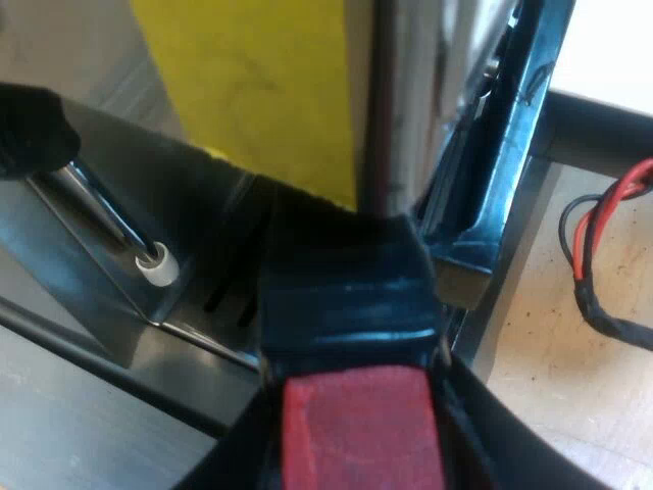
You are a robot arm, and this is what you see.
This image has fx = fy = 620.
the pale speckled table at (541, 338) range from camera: 30.6 cm
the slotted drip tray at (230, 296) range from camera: 25.9 cm
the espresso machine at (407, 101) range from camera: 6.5 cm
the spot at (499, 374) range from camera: 29.8 cm
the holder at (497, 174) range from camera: 15.1 cm
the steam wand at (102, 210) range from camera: 19.5 cm
